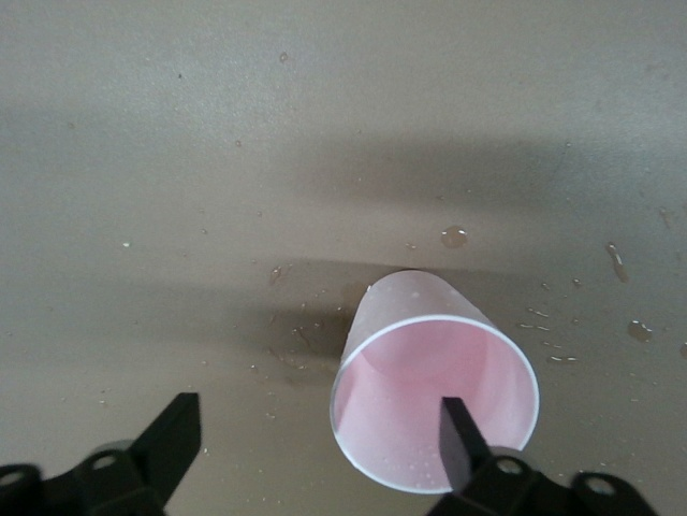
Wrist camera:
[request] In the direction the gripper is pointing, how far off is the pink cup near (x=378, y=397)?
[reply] 4.2 centimetres.
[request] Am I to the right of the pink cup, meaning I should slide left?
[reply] No.
